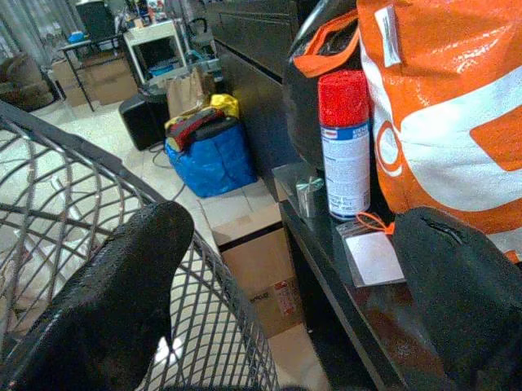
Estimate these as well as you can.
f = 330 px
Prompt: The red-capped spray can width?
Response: 2.2 inches

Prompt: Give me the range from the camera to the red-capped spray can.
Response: 15.0 inches

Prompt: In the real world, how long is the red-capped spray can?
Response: 7.4 inches

